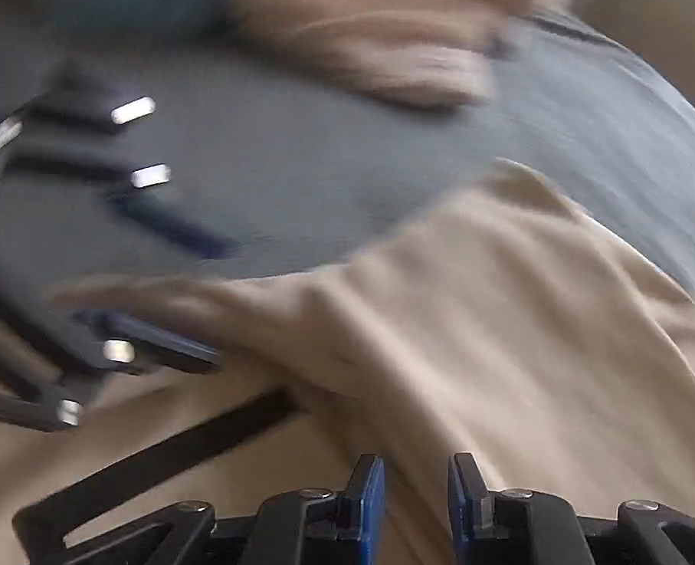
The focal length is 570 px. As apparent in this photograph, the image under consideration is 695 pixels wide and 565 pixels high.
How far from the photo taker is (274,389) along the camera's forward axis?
23.2 centimetres

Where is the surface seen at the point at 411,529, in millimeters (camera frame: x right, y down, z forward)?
(22, 92, 198)

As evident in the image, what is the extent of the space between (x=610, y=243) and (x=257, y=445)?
0.800ft

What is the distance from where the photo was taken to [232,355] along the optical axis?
0.240 metres

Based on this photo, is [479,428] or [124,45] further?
[124,45]

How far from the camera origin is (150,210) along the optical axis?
0.212m

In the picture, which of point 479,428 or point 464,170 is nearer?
point 479,428

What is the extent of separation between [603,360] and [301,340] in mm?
150

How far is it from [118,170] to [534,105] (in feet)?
1.363

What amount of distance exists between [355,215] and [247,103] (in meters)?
0.134

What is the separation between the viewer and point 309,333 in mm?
228

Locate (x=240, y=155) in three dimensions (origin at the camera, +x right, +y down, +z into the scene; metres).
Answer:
(-0.066, -0.078, 0.341)

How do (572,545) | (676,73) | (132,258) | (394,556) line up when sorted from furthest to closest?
1. (676,73)
2. (132,258)
3. (394,556)
4. (572,545)

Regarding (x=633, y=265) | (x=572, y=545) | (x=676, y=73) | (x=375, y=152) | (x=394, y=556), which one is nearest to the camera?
(x=572, y=545)

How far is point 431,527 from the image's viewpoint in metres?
0.199

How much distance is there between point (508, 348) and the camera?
0.847 ft

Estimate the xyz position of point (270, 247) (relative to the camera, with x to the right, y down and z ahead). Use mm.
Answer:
(-40, -18, 291)

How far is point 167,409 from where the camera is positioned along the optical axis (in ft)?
0.710

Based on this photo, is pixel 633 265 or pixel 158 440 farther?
pixel 633 265

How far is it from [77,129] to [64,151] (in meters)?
0.013

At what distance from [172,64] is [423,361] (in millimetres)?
319

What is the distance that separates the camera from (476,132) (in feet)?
1.405

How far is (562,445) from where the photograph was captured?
234 mm
